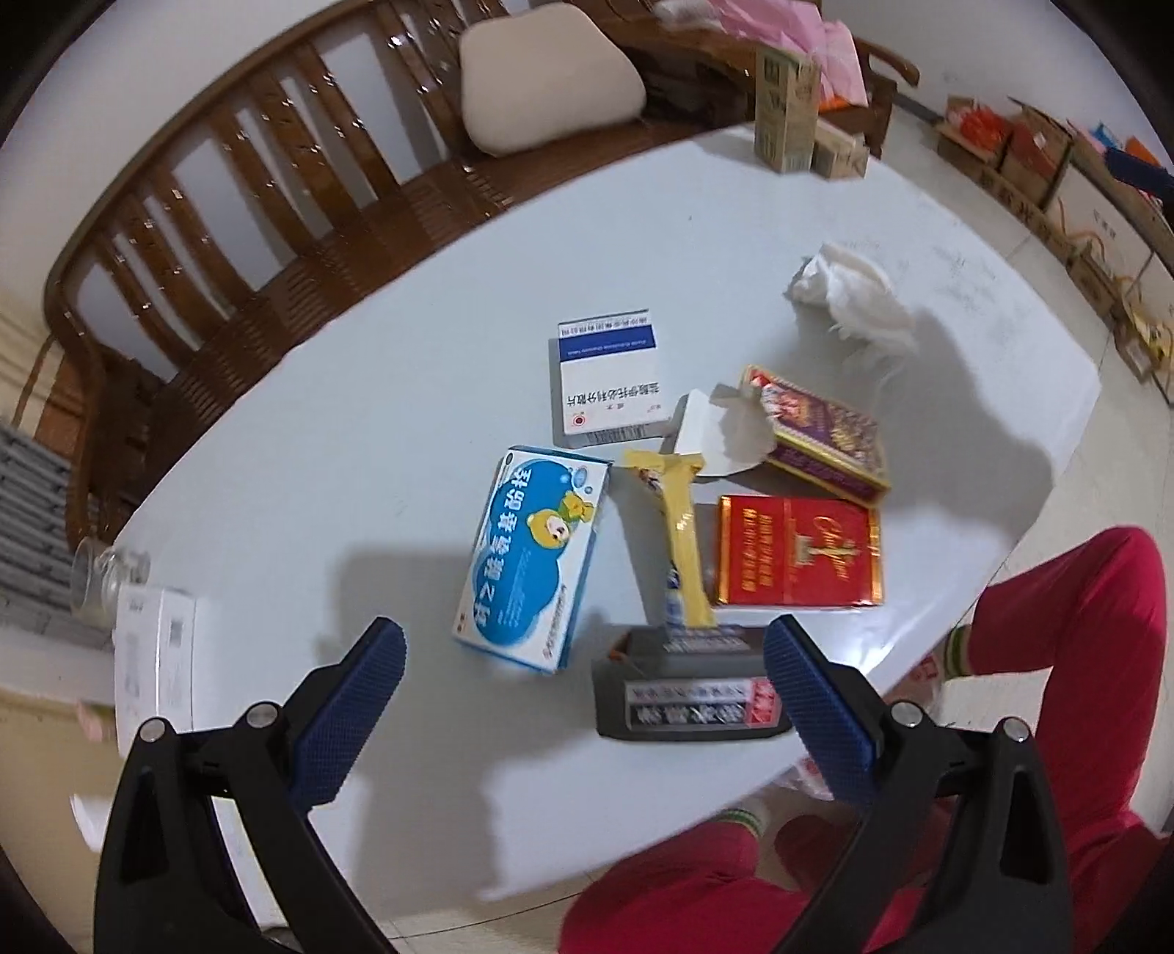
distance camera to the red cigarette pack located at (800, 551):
20 centimetres
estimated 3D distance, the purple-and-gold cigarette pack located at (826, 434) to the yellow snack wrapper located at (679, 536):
9 centimetres
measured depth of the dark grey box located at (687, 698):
18 centimetres
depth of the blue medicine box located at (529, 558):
23 centimetres
